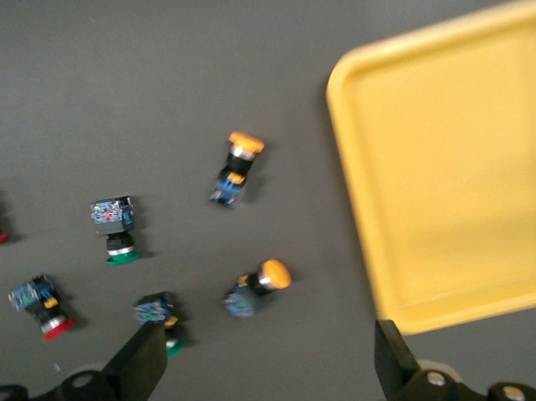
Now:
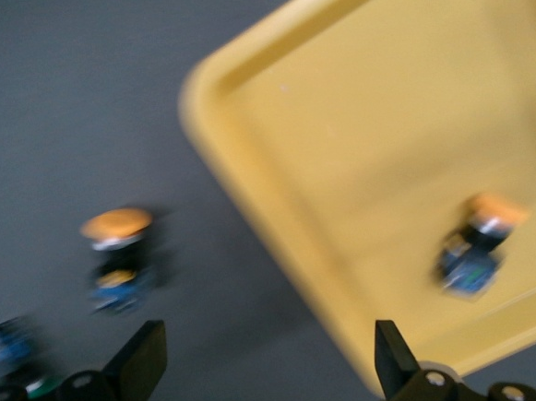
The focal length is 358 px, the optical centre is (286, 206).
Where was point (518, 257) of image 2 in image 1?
[502, 251]
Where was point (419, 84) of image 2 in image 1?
[468, 110]
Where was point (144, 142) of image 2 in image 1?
[279, 95]
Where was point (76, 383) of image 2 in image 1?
on the gripper
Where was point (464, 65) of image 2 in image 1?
[499, 107]
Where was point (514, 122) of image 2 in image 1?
[521, 153]
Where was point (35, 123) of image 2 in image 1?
[213, 61]
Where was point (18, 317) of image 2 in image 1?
[134, 196]
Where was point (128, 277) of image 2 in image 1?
[241, 180]
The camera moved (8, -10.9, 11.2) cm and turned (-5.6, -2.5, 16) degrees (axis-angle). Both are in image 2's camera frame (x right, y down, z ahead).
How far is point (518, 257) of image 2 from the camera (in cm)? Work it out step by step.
In image 1: (502, 251)
Lens distortion: small
Without the rotation = (502, 251) rotated by (5.6, 2.5, -16) degrees = (523, 152)
Parallax in y = 152 − 257 = -105 px
Pixels from centre = 152 − 206 = -54 px
Depth = (focal length × move down − pixels from centre × move ahead) / parallax = (358 × (-10.9) − (-54) × 11.2) / (-105) = (-3902.2 − (-604.8)) / (-105) = -3297.4 / (-105) = 31.4 cm
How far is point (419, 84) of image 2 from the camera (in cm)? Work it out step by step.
In image 1: (468, 110)
Lens distortion: small
Without the rotation = (468, 110) rotated by (5.6, 2.5, -16) degrees = (455, 17)
Parallax in y = 17 − 84 = -67 px
Pixels from centre = 17 − 206 = -189 px
Depth = (focal length × move down − pixels from centre × move ahead) / parallax = (358 × (-10.9) − (-189) × 11.2) / (-67) = (-3902.2 − (-2116.8)) / (-67) = -1785.4 / (-67) = 26.6 cm
